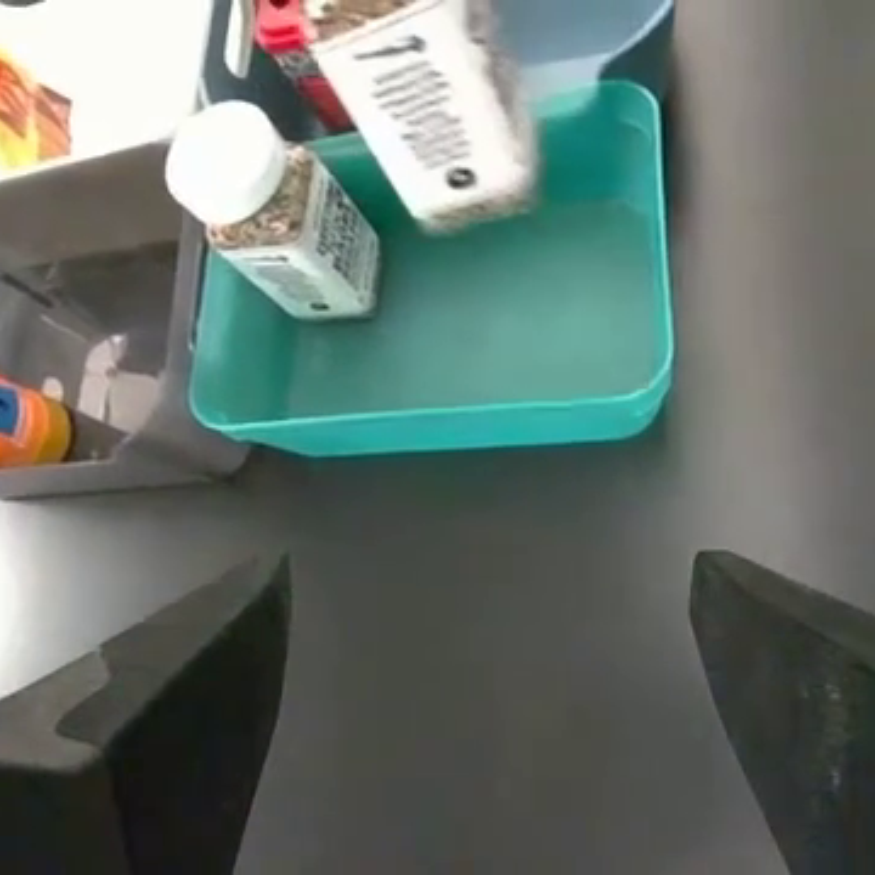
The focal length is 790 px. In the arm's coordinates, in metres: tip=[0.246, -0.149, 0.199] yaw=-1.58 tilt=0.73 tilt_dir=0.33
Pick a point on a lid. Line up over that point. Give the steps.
Lid: pixel (229, 147)
Going straight down, the gripper lands at: (607, 665)
Offset right in the picture ≈ -0.114 m
Offset up in the picture ≈ 0.178 m
Picture right, in the arm's axes = (cos(yaw), sin(yaw)) = (cos(-1.58), sin(-1.58)) = (-0.009, -1.000)
Picture up, in the arm's axes = (-sin(yaw), cos(yaw)) = (1.000, -0.009)
Move = offset right * picture right + offset up * picture up = -0.114 * (-0.009, -1.000) + 0.178 * (1.000, -0.009) = (0.179, 0.112) m
Target = tip + move = (0.246, -0.149) + (0.179, 0.112) = (0.425, -0.037) m
Distance to move = sqrt(0.179^2 + 0.112^2) = 0.211 m
Lined up to begin with (within 0.02 m)? 0.211 >= 0.02, so no
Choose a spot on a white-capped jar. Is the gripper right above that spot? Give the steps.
White-capped jar: pixel (288, 229)
Going straight down, the gripper lands at: (607, 665)
Offset right in the picture ≈ -0.101 m
Offset up in the picture ≈ 0.157 m
Picture right, in the arm's axes = (cos(yaw), sin(yaw)) = (cos(-1.58), sin(-1.58)) = (-0.009, -1.000)
Picture up, in the arm's axes = (-sin(yaw), cos(yaw)) = (1.000, -0.009)
Move = offset right * picture right + offset up * picture up = -0.101 * (-0.009, -1.000) + 0.157 * (1.000, -0.009) = (0.158, 0.100) m
Target = tip + move = (0.246, -0.149) + (0.158, 0.100) = (0.404, -0.049) m
Distance to move = sqrt(0.158^2 + 0.100^2) = 0.187 m
Lined up (within 0.02 m)? 0.187 >= 0.02, so no
